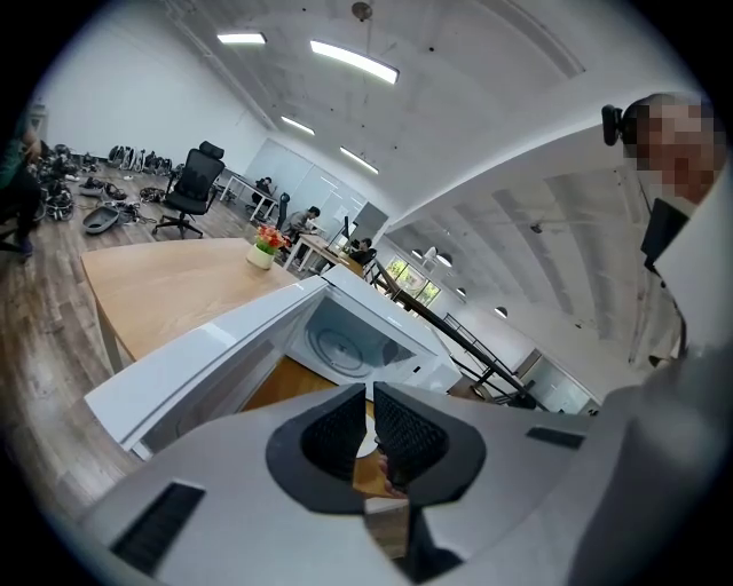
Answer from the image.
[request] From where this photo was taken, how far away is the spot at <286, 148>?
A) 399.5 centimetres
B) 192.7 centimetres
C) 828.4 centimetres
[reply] A
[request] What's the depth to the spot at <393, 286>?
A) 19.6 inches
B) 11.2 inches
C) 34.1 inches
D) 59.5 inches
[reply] D
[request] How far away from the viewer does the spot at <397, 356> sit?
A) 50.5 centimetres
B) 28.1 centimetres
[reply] A
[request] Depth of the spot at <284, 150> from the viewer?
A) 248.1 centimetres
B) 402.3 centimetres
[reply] B
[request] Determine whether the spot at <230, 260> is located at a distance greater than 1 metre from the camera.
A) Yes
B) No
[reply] B
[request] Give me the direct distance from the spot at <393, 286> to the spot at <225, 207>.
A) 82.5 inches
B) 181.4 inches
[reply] B
